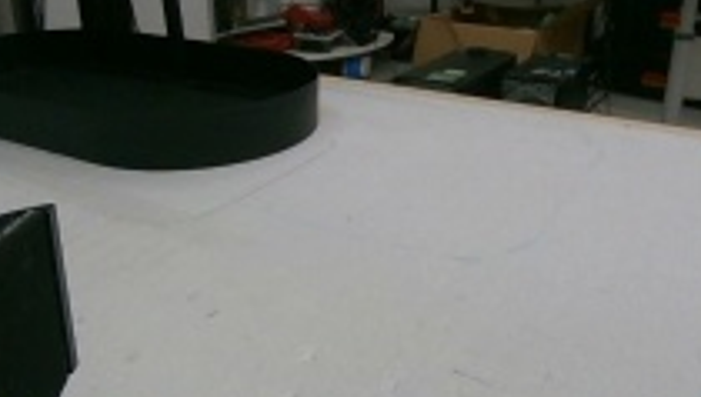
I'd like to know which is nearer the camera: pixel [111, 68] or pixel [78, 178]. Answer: Pixel [78, 178]
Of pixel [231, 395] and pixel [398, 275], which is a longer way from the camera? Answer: Pixel [398, 275]
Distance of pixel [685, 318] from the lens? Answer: 9.5 inches
